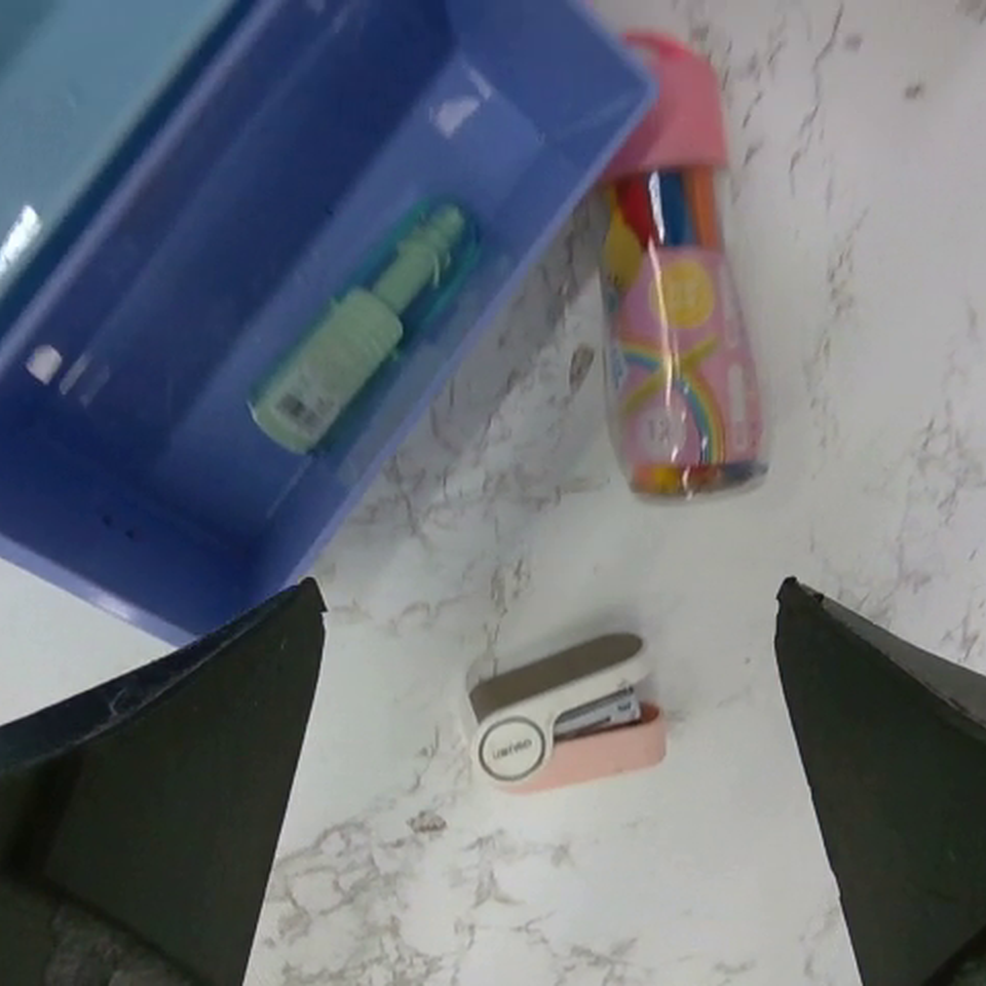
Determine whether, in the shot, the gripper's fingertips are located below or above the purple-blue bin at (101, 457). Below.
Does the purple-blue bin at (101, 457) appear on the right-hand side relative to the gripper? No.
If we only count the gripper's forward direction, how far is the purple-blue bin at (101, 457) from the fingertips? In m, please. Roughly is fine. 0.08 m.
